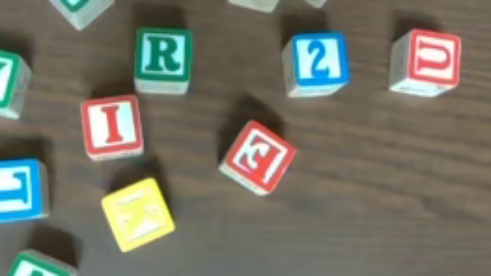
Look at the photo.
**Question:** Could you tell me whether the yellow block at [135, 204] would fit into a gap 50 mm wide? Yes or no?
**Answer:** Yes.

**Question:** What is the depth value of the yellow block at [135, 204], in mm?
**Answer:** Close to 315 mm.

